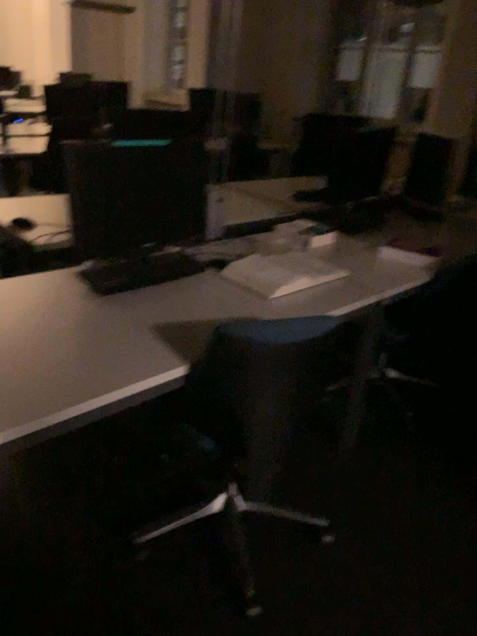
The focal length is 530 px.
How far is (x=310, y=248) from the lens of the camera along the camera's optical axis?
2150 mm

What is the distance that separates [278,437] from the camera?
145cm

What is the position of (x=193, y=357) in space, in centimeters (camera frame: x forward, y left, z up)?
(137, 11, -12)

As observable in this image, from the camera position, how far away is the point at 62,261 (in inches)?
86.9

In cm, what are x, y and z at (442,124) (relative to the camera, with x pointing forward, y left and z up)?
(287, -110, 101)

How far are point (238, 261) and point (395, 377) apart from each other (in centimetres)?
122

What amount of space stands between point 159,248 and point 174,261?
3.0 inches

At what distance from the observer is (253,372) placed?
134cm

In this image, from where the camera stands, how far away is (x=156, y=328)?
4.85 feet

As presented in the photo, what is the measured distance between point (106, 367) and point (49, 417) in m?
0.21

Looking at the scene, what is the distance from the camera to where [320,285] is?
1.82 m

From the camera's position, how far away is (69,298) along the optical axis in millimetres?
1610

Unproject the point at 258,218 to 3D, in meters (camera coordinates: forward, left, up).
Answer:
(2.32, -0.09, 0.40)

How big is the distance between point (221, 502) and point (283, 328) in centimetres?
82

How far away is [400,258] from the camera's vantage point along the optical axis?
2.18 m

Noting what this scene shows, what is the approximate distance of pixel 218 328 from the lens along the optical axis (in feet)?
4.47
